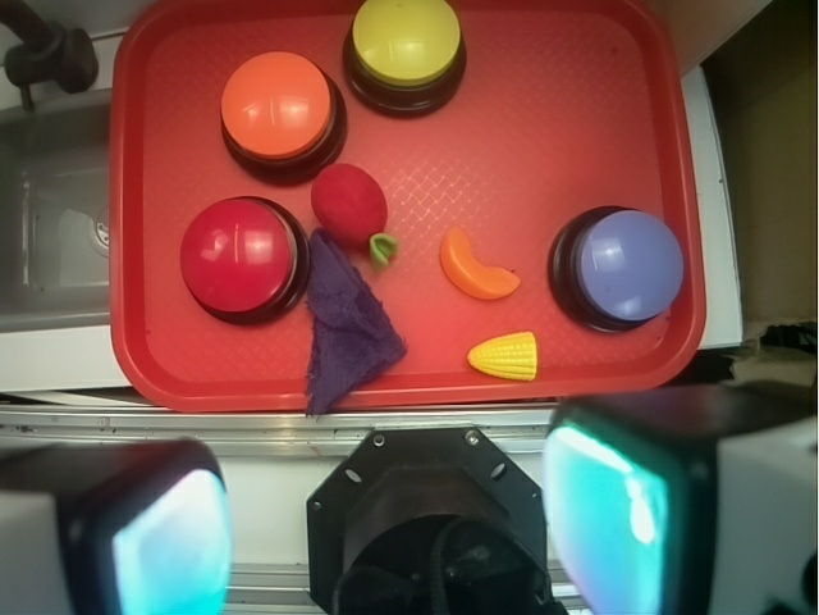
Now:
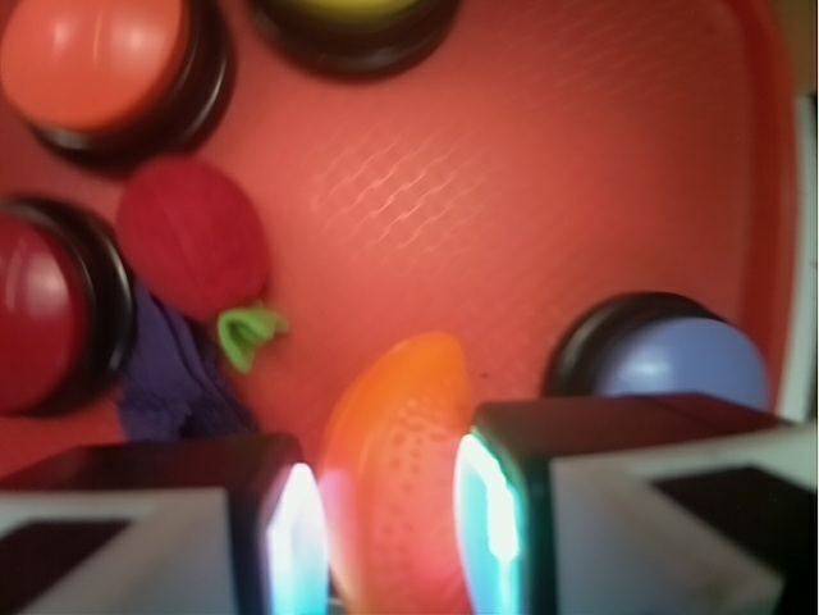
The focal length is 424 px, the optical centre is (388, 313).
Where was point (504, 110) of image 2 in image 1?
[498, 120]
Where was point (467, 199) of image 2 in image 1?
[485, 171]
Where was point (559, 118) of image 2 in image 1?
[530, 120]
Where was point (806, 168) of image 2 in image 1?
[695, 121]
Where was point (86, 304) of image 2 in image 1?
[292, 246]
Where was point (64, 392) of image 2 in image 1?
[279, 299]
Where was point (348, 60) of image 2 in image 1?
[411, 106]
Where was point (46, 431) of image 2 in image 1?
[253, 339]
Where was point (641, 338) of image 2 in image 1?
[594, 226]
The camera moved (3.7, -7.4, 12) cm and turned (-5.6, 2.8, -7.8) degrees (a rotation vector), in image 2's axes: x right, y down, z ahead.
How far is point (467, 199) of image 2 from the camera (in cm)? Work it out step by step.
Same point in image 1: (485, 171)
Lens distortion: small
Without the rotation = (485, 171) rotated by (5.6, -2.8, 7.8) degrees = (488, 139)
Shift in y = 139 - 199 = -60 px
Pixels from centre = 139 - 313 = -174 px
Depth = (focal length * move down - pixels from centre * move ahead) / shift = (424 * (-7.4) - (-174) * 12) / (-60) = (-3137.6 - (-2088)) / (-60) = -1049.6 / (-60) = 17.5 cm
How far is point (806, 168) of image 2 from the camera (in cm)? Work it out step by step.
Same point in image 1: (695, 121)
Lens distortion: too large to triangulate
Depth: about 17.9 cm
